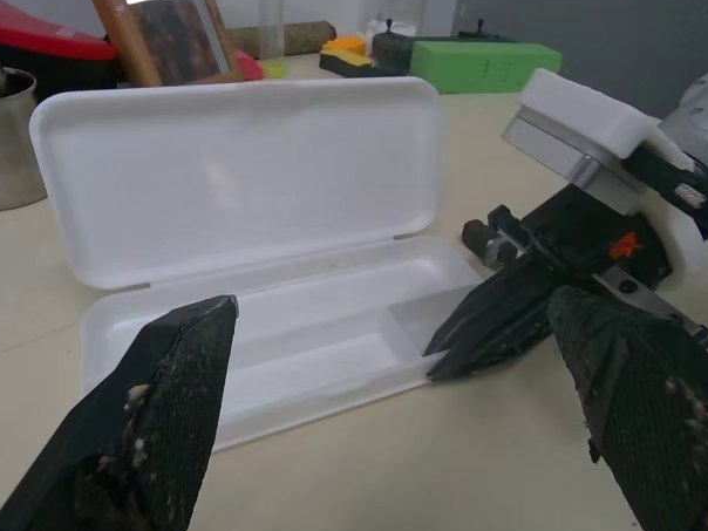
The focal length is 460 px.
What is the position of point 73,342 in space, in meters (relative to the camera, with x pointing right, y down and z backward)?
(-0.134, 0.037, -0.221)

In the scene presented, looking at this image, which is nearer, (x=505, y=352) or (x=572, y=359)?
(x=572, y=359)

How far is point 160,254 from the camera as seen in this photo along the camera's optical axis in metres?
0.26

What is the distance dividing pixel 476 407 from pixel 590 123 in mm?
122

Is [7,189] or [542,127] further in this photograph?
[7,189]

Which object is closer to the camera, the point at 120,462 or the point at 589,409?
the point at 120,462

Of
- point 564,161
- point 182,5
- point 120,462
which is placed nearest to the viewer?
point 120,462

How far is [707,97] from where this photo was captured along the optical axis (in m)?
0.17

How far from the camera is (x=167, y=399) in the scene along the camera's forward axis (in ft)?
0.21

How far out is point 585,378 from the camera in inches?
3.40

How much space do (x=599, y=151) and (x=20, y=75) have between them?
0.36 meters

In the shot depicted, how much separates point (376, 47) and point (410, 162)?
0.48 m

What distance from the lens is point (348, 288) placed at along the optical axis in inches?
10.68

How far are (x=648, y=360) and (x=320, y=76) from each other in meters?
0.65

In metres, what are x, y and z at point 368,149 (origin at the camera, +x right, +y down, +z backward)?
(0.009, -0.072, -0.288)

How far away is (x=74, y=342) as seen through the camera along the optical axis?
8.72 inches

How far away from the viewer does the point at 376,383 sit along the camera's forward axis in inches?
7.99

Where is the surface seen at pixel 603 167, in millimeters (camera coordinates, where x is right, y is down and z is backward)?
(79, -32, -148)

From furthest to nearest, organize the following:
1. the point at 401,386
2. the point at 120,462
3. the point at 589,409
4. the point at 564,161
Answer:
the point at 401,386 → the point at 564,161 → the point at 589,409 → the point at 120,462

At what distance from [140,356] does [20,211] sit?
0.32 metres

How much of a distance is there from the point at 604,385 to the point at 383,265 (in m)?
0.21

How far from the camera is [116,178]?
232 millimetres

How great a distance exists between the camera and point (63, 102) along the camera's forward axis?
0.682ft
